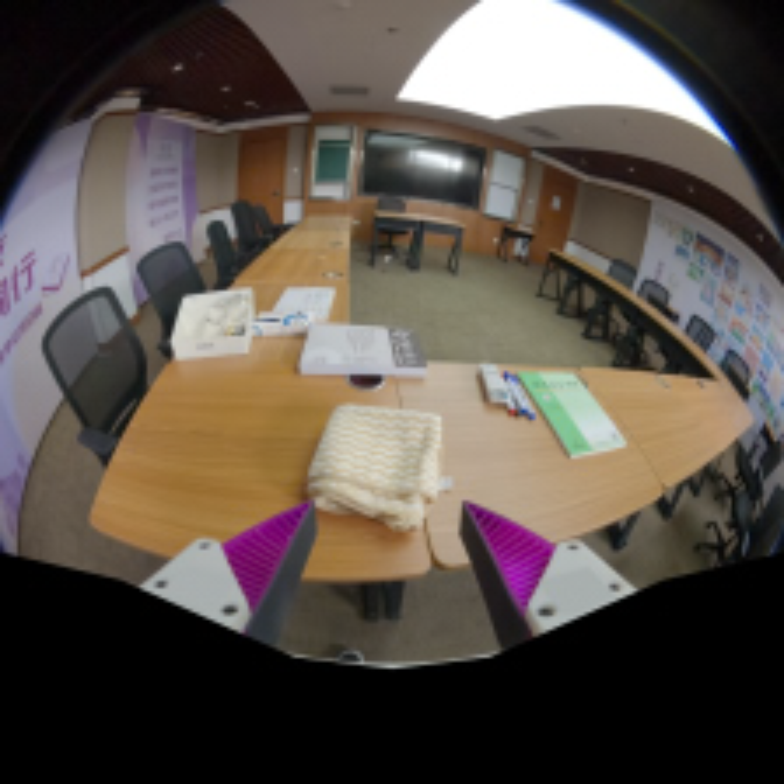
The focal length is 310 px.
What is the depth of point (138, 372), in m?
0.94
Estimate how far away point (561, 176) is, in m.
4.72
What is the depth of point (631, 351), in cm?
261.9
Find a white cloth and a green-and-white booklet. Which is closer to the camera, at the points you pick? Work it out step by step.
White cloth: pixel (372, 460), depth ≈ 43.2 cm
Green-and-white booklet: pixel (582, 428), depth ≈ 60.1 cm
Depths: 43.2 < 60.1
Closer to the camera: white cloth
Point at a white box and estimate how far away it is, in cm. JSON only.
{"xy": [201, 323], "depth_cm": 68.2}
